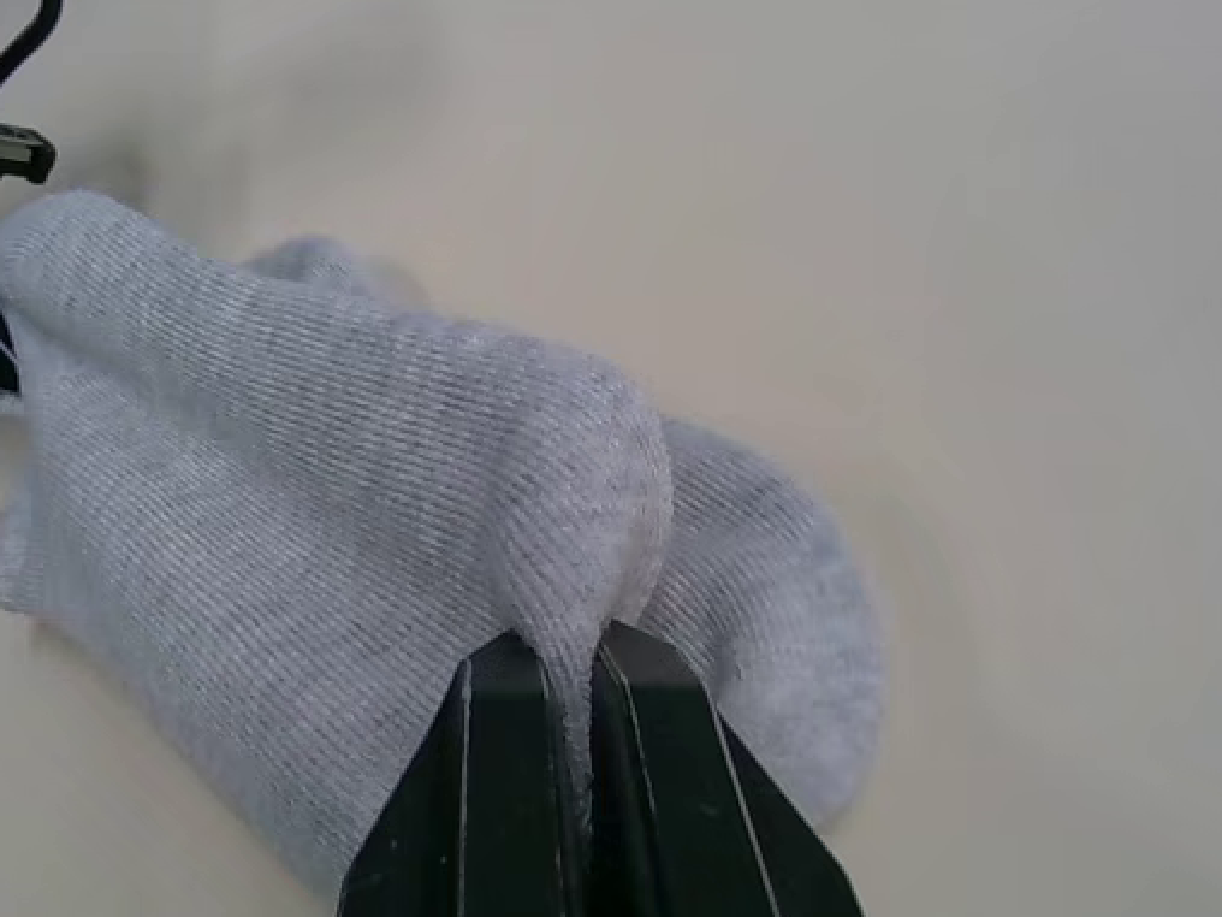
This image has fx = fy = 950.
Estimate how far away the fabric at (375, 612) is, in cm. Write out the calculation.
Actual span ≈ 7.0 cm
Edge pixels: (276, 843), (499, 329)
Span in the image = √((499 - 276)² + (843 - 329)²) = 560 px
Depth = focal length · actual span / span in the image = 950 · 7.0 / 560 = 11.9 cm
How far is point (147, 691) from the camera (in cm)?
14.3
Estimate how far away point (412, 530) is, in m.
0.11
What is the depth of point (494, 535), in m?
0.10
